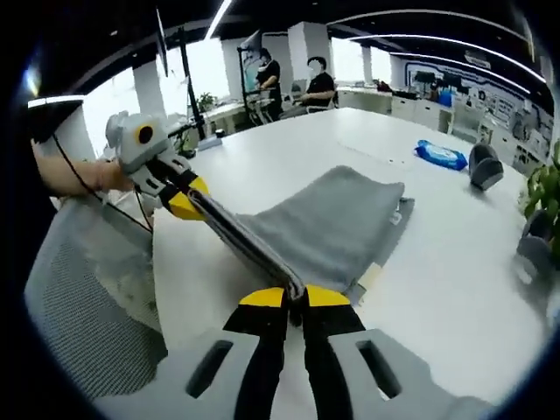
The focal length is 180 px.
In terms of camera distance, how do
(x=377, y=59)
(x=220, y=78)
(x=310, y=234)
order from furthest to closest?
(x=377, y=59)
(x=220, y=78)
(x=310, y=234)

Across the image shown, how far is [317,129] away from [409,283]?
0.687 metres

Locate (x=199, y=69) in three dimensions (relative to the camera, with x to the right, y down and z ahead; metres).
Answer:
(-2.195, -3.215, 3.147)

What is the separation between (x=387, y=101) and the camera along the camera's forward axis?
243.8 cm

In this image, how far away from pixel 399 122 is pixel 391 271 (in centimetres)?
86.8

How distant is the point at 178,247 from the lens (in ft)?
0.930

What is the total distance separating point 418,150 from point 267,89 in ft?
6.682

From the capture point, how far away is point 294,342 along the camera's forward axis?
152 millimetres

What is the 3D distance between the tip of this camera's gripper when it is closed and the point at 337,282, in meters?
0.097

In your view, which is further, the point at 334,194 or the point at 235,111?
the point at 235,111

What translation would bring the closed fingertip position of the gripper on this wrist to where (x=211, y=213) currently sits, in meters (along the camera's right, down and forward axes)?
(-0.090, -0.045, 0.045)

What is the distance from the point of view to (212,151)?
677 mm

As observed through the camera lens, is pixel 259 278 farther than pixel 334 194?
No

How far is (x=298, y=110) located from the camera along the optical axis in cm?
216.1

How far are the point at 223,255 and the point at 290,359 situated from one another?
0.178 metres

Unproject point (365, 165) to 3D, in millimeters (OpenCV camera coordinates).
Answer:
(184, -93, 424)

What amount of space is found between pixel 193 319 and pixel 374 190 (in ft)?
1.202

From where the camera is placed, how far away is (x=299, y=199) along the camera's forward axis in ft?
1.123

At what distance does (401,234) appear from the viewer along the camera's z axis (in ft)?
0.799

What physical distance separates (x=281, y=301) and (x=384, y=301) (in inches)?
6.09

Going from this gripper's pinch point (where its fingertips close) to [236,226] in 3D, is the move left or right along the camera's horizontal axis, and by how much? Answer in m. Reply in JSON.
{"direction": "left", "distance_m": 0.059}

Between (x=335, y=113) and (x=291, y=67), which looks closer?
(x=335, y=113)

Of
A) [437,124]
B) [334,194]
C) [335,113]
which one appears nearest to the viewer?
[334,194]

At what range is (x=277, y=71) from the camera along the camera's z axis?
6.933 ft

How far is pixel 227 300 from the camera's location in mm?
200

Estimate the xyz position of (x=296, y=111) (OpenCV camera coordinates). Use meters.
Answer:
(0.072, -1.192, 2.185)

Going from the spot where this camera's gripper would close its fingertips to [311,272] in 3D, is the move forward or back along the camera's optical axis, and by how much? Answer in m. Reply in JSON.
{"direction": "forward", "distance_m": 0.092}
